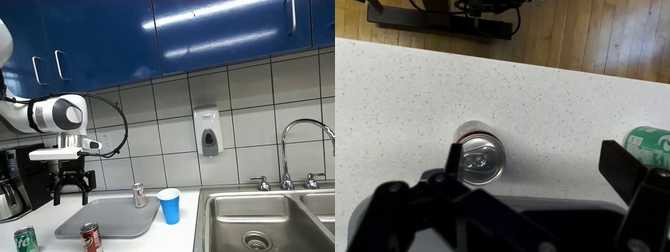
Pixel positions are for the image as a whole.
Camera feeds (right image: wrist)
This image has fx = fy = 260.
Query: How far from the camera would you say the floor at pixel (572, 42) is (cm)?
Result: Approximately 139 centimeters.
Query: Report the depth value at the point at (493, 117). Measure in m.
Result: Approximately 0.35 meters.
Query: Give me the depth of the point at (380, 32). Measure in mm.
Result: Approximately 1167 millimeters.
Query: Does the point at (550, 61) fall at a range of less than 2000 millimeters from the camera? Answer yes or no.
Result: Yes.
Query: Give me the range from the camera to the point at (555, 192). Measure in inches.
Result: Approximately 15 inches.
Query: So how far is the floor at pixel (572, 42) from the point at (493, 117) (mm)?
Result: Approximately 1188 millimeters.
